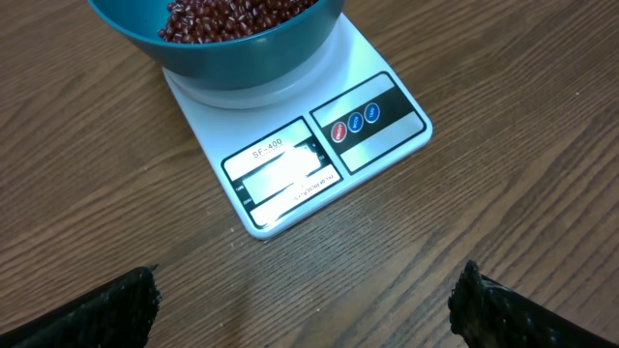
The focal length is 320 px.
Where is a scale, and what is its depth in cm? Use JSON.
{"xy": [302, 134], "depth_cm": 22.6}
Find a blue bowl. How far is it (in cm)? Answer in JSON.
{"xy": [239, 63], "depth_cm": 17.1}
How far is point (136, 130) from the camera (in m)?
0.26
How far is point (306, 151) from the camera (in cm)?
22.3
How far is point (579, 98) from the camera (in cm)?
24.4
